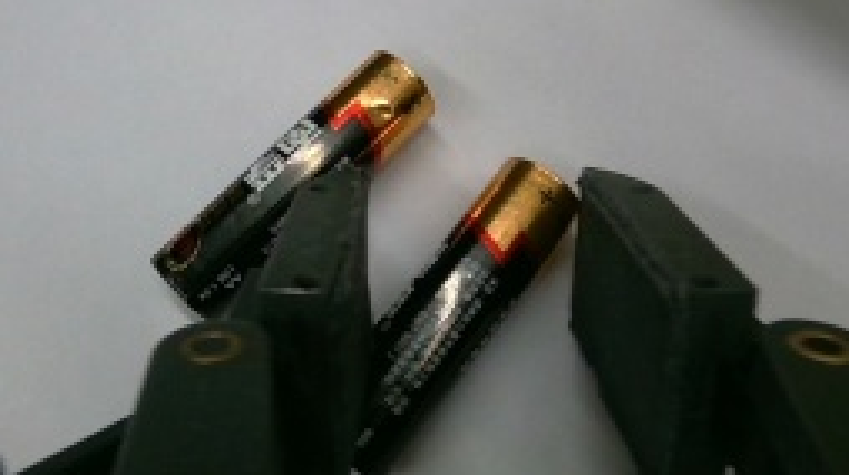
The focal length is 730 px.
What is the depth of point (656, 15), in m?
0.128
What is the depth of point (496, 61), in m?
0.126
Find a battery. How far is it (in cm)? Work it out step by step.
Location: (372, 112)
Opposite edges: (175, 290), (416, 74)
Span in the image = sqrt((416 - 175)**2 + (290 - 74)**2) = 324 px
Real span ~ 4.8 cm
Depth = focal length * real span / span in the image = 730 * 4.8 / 324 = 10.8 cm
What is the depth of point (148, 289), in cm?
11.4
